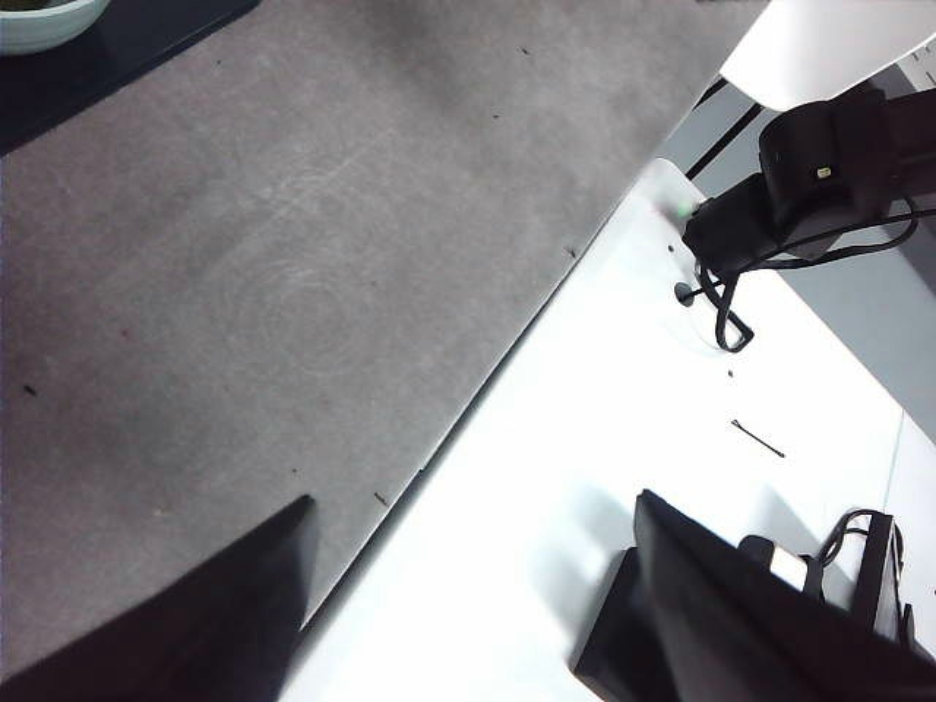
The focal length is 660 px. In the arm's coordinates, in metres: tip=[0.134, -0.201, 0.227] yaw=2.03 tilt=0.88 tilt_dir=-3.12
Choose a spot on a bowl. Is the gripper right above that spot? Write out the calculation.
Bowl: pixel (27, 29)
Going straight down, the gripper lands at: (265, 592)
Error right in the picture ≈ -0.141 m
Error up in the picture ≈ 0.232 m
Picture right, in the arm's axes = (cos(yaw), sin(yaw)) = (cos(2.03), sin(2.03)) = (-0.443, 0.896)
Picture up, in the arm's axes = (-sin(yaw), cos(yaw)) = (-0.896, -0.443)
Move = error right × picture right + error up × picture up = -0.141 × (-0.443, 0.896) + 0.232 × (-0.896, -0.443) = (-0.145, -0.229) m
New position = tip + move = (0.134, -0.201) + (-0.145, -0.229) = (-0.011, -0.430) m
Length of the move = √((-0.145)² + (-0.229)²) = 0.271 m
Lined up (within 0.02 m)? 0.271 ≥ 0.02, so no
